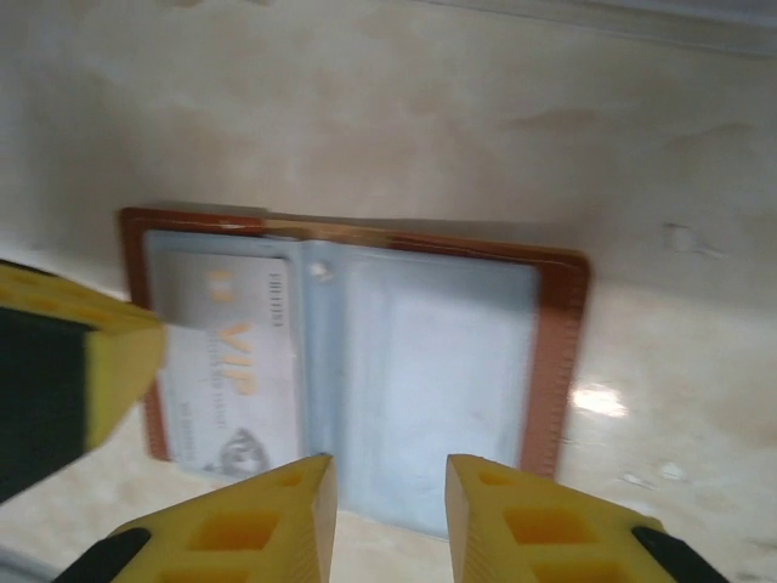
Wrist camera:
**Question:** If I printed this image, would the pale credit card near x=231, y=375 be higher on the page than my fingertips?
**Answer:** Yes.

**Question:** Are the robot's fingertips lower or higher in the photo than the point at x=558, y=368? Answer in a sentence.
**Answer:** The robot's fingertips are lower in the photo.

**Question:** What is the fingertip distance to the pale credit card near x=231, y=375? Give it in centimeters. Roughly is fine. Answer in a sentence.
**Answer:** Right now, the pale credit card near x=231, y=375 is 9 cm from the gripper tips.

